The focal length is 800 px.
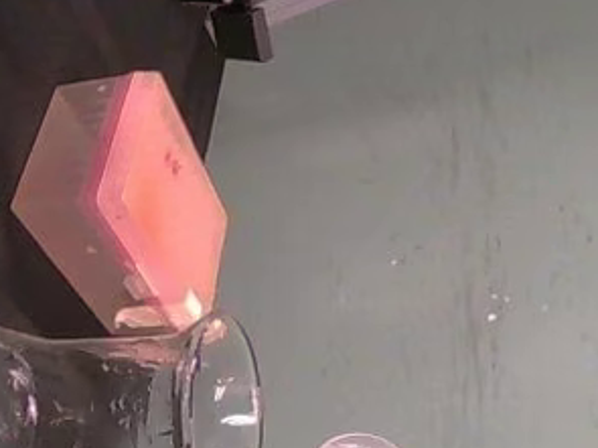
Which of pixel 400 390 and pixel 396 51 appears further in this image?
pixel 396 51

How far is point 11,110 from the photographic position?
1.182 feet

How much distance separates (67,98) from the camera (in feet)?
1.278

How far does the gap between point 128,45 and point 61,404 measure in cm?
35.3

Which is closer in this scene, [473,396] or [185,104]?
[185,104]

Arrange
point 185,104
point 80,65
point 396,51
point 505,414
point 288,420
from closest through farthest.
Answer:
1. point 80,65
2. point 185,104
3. point 505,414
4. point 288,420
5. point 396,51

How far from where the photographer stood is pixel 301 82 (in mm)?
1117

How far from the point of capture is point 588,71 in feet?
3.324

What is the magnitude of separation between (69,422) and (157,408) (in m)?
0.022

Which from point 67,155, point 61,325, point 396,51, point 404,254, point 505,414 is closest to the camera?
point 67,155

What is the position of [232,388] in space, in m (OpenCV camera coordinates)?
(-0.015, 0.037, 0.177)

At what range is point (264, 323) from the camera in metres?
0.905

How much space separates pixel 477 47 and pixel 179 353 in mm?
997

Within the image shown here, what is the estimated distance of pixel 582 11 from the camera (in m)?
1.079

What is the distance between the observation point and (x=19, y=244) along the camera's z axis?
0.358m

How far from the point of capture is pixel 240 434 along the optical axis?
178 millimetres

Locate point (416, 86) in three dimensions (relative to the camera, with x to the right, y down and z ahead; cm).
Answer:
(15.6, -18.2, 106.3)

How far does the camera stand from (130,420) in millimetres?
151

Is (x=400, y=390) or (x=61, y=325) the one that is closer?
(x=61, y=325)

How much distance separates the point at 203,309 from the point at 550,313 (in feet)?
1.711

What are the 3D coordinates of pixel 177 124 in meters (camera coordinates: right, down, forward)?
(-0.061, -0.050, 0.405)

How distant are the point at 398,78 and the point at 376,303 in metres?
0.347

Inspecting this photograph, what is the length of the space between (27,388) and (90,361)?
0.045 ft
